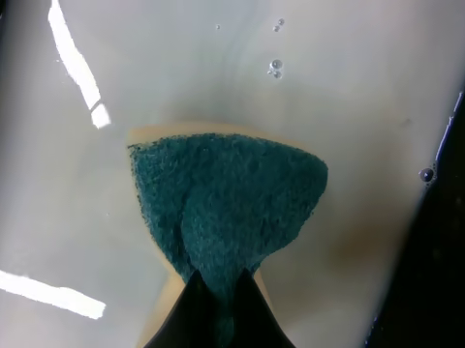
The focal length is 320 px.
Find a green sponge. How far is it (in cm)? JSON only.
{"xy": [230, 187], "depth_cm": 9.8}
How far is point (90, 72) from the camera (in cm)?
11.5
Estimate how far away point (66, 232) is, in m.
0.121
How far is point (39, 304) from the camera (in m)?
0.124
